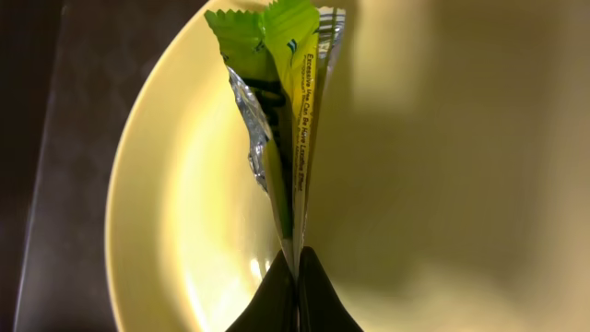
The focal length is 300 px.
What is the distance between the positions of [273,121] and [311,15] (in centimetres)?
3.2

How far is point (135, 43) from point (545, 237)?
158 millimetres

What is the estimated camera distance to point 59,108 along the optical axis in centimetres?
12.4

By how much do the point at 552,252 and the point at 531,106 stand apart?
46 millimetres

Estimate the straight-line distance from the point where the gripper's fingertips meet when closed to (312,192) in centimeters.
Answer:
2.9

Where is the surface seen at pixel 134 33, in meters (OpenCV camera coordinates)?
(-0.061, -0.051, 0.115)

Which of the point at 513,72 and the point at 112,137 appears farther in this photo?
the point at 112,137

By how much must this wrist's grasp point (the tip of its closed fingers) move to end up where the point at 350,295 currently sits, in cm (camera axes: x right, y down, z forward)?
(2.1, 1.2, 1.1)

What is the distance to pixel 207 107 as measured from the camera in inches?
4.05

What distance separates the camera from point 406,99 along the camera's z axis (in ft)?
0.325

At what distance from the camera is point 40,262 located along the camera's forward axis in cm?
13.0

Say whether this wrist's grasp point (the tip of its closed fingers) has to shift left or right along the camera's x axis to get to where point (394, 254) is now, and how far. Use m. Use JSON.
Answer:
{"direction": "right", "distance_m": 0.035}

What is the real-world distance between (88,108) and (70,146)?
0.018m

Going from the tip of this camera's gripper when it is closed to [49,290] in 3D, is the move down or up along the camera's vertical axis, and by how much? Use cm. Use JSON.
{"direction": "down", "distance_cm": 2.1}

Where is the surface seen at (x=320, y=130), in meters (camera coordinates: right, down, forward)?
(0.010, -0.012, 0.105)

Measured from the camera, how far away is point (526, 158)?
0.306ft

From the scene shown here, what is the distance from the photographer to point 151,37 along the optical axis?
11.4cm

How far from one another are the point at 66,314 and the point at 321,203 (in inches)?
4.82

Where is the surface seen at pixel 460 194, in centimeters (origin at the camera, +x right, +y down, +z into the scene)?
(5.5, 1.0, 9.7)

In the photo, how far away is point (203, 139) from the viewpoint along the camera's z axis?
0.106m

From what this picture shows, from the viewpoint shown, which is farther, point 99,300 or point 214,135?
point 99,300

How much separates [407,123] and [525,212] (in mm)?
46

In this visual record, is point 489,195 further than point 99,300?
No

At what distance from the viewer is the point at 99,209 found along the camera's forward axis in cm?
12.3

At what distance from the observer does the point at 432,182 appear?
0.099 m
